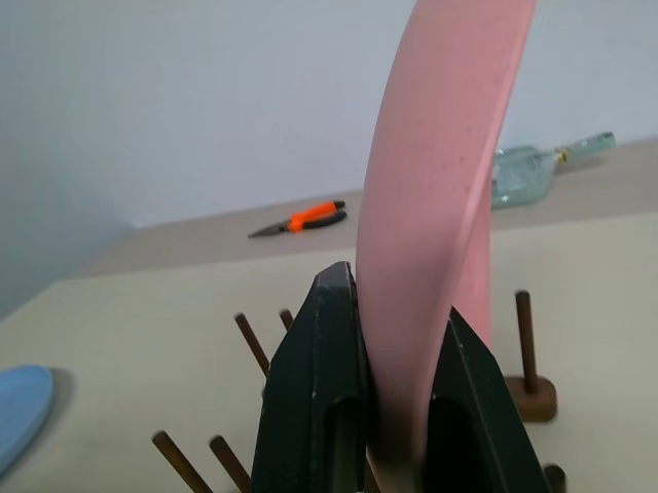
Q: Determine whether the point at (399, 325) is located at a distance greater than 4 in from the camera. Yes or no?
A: no
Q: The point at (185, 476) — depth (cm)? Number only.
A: 18.9
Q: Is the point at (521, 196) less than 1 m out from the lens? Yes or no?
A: yes
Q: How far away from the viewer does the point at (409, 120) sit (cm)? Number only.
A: 6.4
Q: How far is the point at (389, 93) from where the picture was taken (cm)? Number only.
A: 7.2
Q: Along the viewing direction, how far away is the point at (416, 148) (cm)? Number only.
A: 6.2
